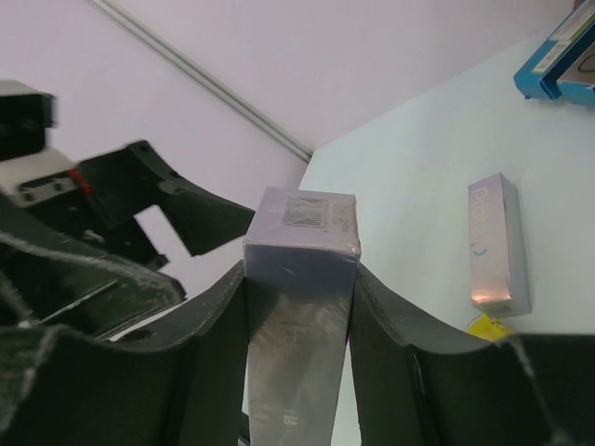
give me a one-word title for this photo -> grasp
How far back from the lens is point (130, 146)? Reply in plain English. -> 0.278 m from the camera.
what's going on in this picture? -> a dark gripper is holding a long pale box over a light surface, with another pale box, a bit of something yellow and some blue items further back.
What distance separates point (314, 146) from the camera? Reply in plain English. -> Estimated at 1.062 m.
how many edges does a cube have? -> 12 edges
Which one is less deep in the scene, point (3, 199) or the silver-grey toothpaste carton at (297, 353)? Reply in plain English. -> It looks like the silver-grey toothpaste carton at (297, 353) is nearer.
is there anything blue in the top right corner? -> yes, there are blue box-like items up there.
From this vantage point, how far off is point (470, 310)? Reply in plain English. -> Its depth is about 0.414 m.
